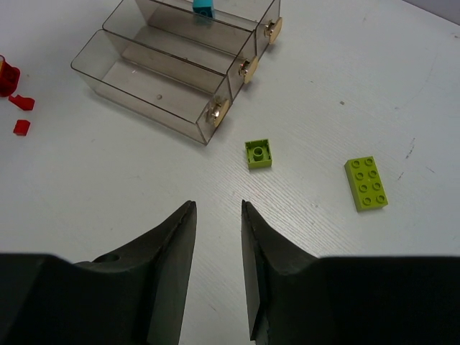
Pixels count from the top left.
To reach the green brick located at [366, 186], does the small red lego located at [26, 103] need to go left or right, judging by the image? right
Say whether the green brick located at [366, 186] appears up or down from the small red lego located at [26, 103] in the image. down
Suppose the fingers open to 7 centimeters. Is the green brick located at [366, 186] too wide to slip between them? no
